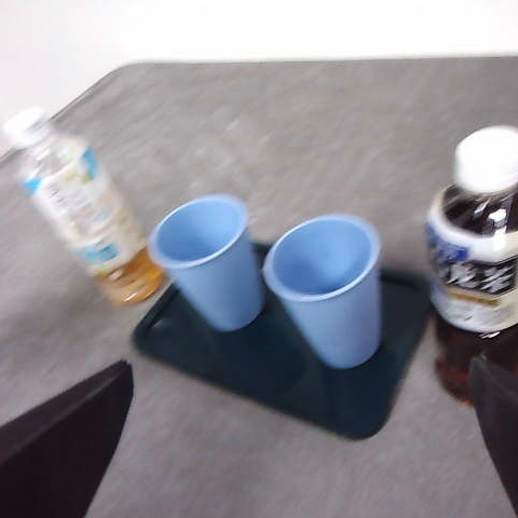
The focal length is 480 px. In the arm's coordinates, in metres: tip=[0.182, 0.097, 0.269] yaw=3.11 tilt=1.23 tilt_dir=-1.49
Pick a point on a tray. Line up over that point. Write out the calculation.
Tray: at (283, 367)
Spot straight below the gripper: below the image
Offset right in the image ≈ -0.088 m
Offset up in the image ≈ 0.181 m
Image right, in the arm's axes = (cos(yaw), sin(yaw)) = (cos(3.11), sin(3.11)) = (-1.000, 0.032)
Image up, in the arm's axes = (-sin(yaw), cos(yaw)) = (-0.032, -1.000)
Move = offset right × image right + offset up × image up = -0.088 × (-1.000, 0.032) + 0.181 × (-0.032, -1.000) = (0.082, -0.184) m
Goal = tip + move = (0.182, 0.097) + (0.082, -0.184) = (0.264, -0.087) m
Distance to move = √(0.082² + (-0.184)²) = 0.201 m
Lined up before the move (within 0.02 m)? 0.201 ≥ 0.02, so no
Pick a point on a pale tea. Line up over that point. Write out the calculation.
Pale tea: at (82, 221)
Spot straight below the gripper: below the image
Offset right in the image ≈ -0.245 m
Offset up in the image ≈ 0.284 m
Image right, in the arm's axes = (cos(yaw), sin(yaw)) = (cos(3.11), sin(3.11)) = (-1.000, 0.032)
Image up, in the arm's axes = (-sin(yaw), cos(yaw)) = (-0.032, -1.000)
Move = offset right × image right + offset up × image up = -0.245 × (-1.000, 0.032) + 0.284 × (-0.032, -1.000) = (0.236, -0.292) m
Goal = tip + move = (0.182, 0.097) + (0.236, -0.292) = (0.418, -0.195) m
Distance to move = √(0.236² + (-0.292)²) = 0.375 m
Lined up before the move (within 0.02 m)? 0.375 ≥ 0.02, so no
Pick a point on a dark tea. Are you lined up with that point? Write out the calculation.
Dark tea: at (487, 264)
Spot straight below the gripper: below the image
Offset right in the image ≈ 0.071 m
Offset up in the image ≈ 0.113 m
Image right, in the arm's axes = (cos(yaw), sin(yaw)) = (cos(3.11), sin(3.11)) = (-1.000, 0.032)
Image up, in the arm's axes = (-sin(yaw), cos(yaw)) = (-0.032, -1.000)
Move = offset right × image right + offset up × image up = 0.071 × (-1.000, 0.032) + 0.113 × (-0.032, -1.000) = (-0.075, -0.111) m
Goal = tip + move = (0.182, 0.097) + (-0.075, -0.111) = (0.107, -0.014) m
Distance to move = √((-0.075)² + (-0.111)²) = 0.134 m
Lined up (within 0.02 m)? 0.134 ≥ 0.02, so no
